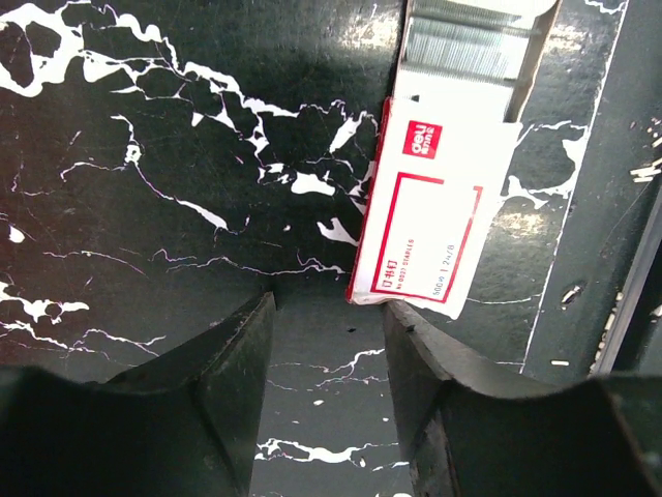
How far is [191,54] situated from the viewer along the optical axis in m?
0.122

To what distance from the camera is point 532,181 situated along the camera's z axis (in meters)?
0.133

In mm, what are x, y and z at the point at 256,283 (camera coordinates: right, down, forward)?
(-29, 12, 151)

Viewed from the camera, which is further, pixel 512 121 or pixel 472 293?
pixel 472 293

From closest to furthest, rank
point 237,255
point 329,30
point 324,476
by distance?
point 329,30, point 237,255, point 324,476

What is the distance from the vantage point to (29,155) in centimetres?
13.6

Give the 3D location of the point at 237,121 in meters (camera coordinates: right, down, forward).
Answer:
(-0.031, -0.042, 0.129)

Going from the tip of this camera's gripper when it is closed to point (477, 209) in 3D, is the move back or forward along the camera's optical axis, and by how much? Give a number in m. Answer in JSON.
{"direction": "back", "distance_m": 0.023}

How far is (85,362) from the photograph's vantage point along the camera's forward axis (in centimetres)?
16.8

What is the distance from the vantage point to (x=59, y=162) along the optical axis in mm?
136

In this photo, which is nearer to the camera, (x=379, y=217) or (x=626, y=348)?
(x=379, y=217)

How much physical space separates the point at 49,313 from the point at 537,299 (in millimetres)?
190

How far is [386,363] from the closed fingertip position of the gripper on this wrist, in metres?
0.038

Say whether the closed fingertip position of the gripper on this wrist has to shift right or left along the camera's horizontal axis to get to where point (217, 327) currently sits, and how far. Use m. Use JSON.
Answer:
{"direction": "left", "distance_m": 0.029}

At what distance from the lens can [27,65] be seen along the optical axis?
0.125m

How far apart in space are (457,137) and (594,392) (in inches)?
3.75

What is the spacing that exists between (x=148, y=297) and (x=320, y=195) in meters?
0.078

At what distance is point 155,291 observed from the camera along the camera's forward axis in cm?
15.4

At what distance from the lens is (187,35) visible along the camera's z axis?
12.0cm

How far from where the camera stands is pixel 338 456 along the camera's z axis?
0.600 ft

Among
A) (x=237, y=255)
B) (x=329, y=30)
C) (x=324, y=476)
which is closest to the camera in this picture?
(x=329, y=30)

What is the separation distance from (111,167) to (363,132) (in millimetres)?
86

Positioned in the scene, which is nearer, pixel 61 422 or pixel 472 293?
pixel 61 422

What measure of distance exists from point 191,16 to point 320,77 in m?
0.042

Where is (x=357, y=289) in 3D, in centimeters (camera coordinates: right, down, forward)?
(0.9, 1.3, 13.9)

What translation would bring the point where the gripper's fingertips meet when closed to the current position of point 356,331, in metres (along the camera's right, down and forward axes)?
(0.011, 0.012, 0.008)

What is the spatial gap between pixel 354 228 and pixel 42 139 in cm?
10.9
